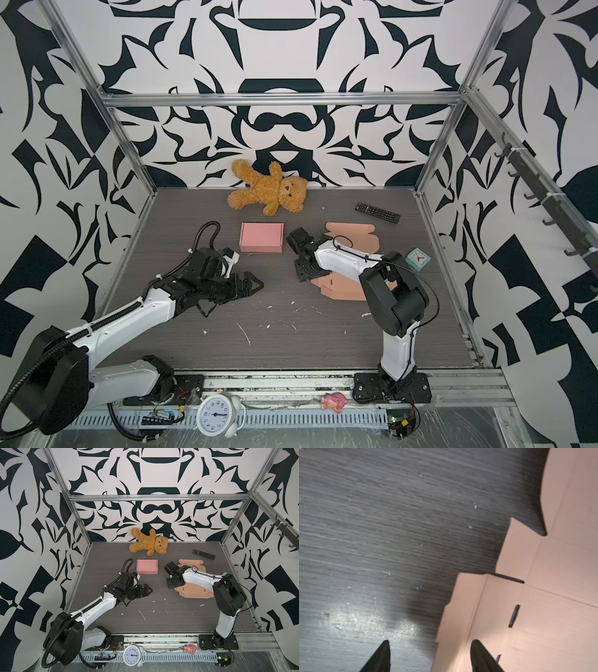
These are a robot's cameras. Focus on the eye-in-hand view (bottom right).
- Is the gap between the fingertips and the sheet near column 570, row 613 smaller than 20 cm? Write 1 for yes and 0 for no.
- 1
